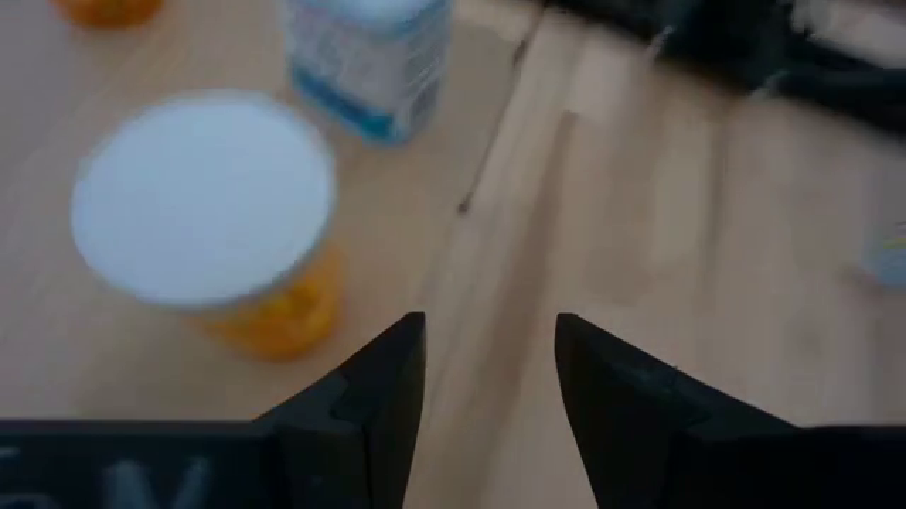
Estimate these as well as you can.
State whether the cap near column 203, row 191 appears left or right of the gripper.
left
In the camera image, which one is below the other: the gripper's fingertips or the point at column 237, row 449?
the point at column 237, row 449
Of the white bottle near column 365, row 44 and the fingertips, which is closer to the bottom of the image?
the fingertips
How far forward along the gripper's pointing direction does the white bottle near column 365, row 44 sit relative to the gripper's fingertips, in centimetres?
4.1 centimetres
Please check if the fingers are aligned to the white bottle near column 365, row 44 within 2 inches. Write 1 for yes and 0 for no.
0
